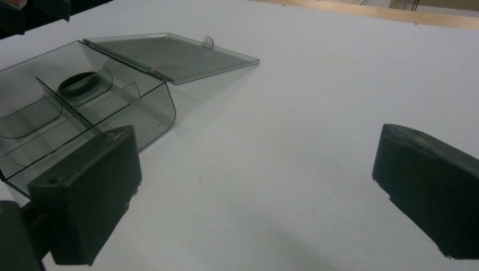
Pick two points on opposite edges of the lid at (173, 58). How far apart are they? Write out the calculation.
Real size ≈ 16.1 cm
Endpoints: (98, 50), (244, 66)
Size in the image = √((244 - 98)² + (66 - 50)²) = 147 px
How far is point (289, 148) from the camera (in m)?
0.194
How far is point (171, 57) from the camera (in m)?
0.327
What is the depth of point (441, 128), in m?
0.194
